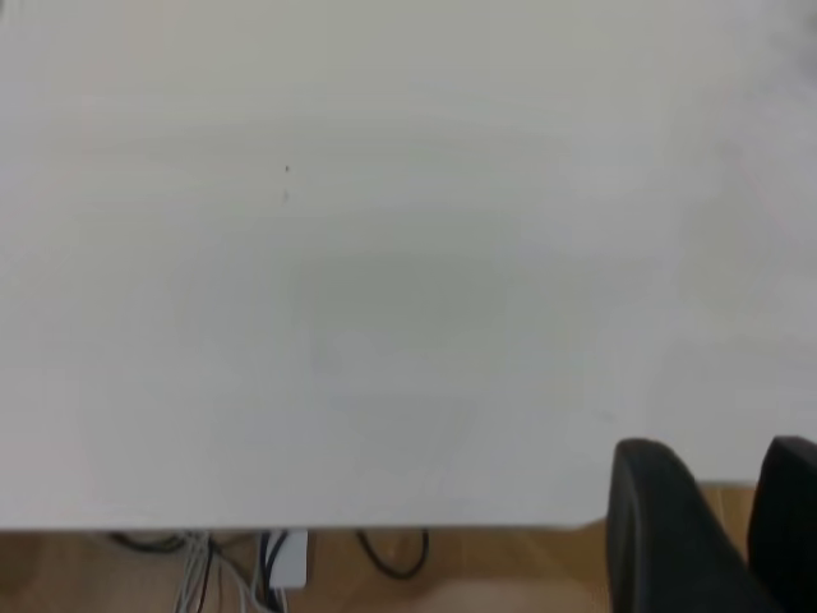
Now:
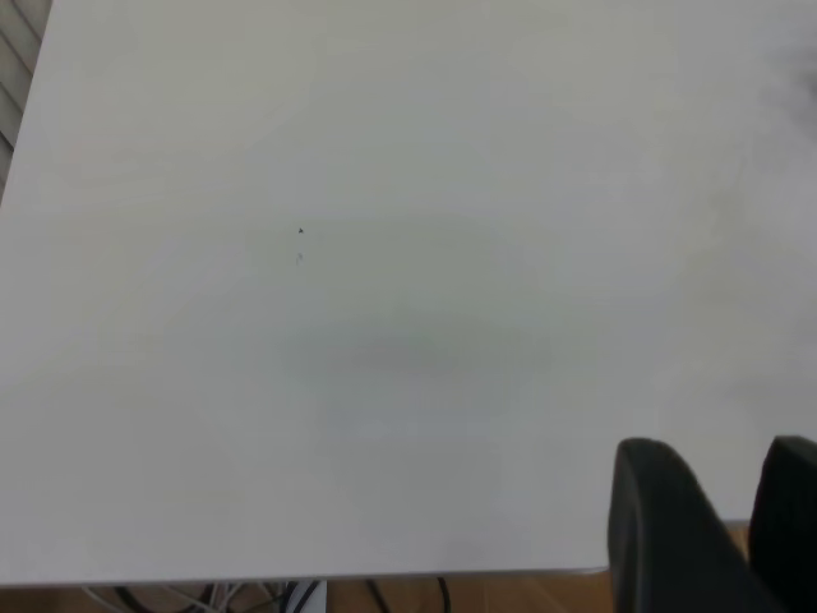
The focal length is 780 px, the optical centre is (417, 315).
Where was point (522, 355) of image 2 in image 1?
[513, 310]
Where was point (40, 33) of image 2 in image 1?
out of view
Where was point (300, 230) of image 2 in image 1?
[289, 173]
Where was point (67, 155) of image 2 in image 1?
[44, 84]
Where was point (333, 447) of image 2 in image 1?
[319, 398]
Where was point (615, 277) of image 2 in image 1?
[611, 233]
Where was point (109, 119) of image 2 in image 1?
[89, 47]
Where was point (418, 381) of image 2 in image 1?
[406, 333]
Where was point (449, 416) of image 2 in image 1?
[437, 371]
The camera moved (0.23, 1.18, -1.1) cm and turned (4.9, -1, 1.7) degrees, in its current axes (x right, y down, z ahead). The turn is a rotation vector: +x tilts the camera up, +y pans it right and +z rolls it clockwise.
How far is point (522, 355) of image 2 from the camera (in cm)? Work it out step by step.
Match in image 1: (513, 310)
Lens distortion: small
Corrected for the turn = (513, 310) rotated by (-4.9, 1, -1.7) degrees = (528, 374)
Disparity in y = 374 - 355 = 19 px
Pixels from centre = 374 - 315 = 59 px
Depth = (focal length × move down - pixels from centre × move ahead) / disparity = (780 × 1.18 - 59 × (-1.1)) / 19 = (920.4 - (-64.9)) / 19 = 985.3 / 19 = 51.9 cm
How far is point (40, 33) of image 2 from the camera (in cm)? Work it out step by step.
Match in image 1: out of view, so can't triangulate
Estimated depth ≈ 66.0 cm
